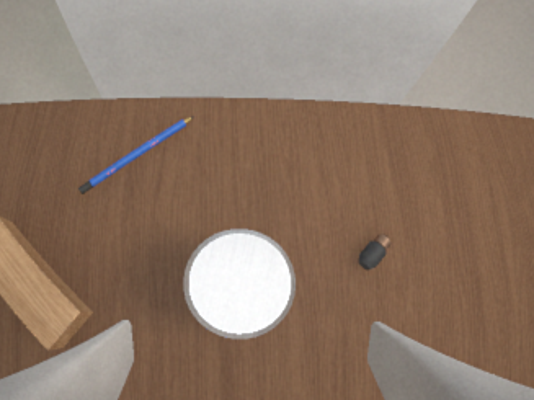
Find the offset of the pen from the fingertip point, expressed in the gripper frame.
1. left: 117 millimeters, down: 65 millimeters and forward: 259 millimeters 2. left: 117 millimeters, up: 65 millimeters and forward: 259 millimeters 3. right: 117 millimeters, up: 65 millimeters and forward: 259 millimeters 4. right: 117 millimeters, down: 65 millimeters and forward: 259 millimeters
2.
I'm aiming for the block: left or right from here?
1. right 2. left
2.
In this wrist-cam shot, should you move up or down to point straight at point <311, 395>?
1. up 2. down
2.
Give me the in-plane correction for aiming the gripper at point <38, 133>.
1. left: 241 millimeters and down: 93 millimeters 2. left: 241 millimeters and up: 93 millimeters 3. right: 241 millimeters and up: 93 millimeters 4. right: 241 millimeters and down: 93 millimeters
2.
